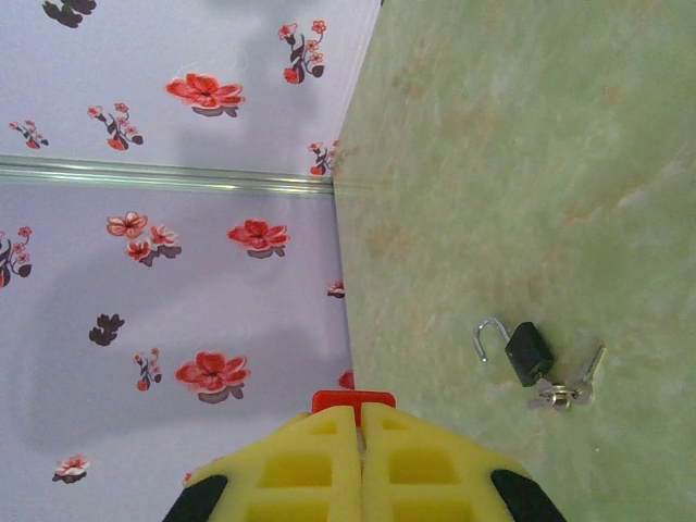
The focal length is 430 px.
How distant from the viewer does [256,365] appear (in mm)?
735

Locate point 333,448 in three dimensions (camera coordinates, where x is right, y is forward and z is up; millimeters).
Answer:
(-3, 69, -30)

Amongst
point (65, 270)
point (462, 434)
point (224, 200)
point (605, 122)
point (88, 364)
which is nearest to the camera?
point (605, 122)

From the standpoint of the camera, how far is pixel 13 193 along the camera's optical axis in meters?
0.754

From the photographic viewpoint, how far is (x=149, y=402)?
0.669m

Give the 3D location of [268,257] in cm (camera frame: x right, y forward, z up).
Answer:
(-16.2, 82.8, 0.9)

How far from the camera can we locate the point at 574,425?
23.8 cm

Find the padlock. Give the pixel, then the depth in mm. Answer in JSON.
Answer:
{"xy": [530, 350], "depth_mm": 256}

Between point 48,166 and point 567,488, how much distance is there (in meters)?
0.919

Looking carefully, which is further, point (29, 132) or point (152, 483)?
point (29, 132)

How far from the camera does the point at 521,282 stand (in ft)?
0.936

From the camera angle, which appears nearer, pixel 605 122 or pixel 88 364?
pixel 605 122

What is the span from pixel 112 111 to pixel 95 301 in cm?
32.0

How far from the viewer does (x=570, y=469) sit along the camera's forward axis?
240 mm

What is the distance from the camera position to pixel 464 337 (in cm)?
35.5

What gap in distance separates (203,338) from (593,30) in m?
0.687

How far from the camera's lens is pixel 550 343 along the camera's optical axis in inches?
10.12

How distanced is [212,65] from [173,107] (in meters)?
0.114
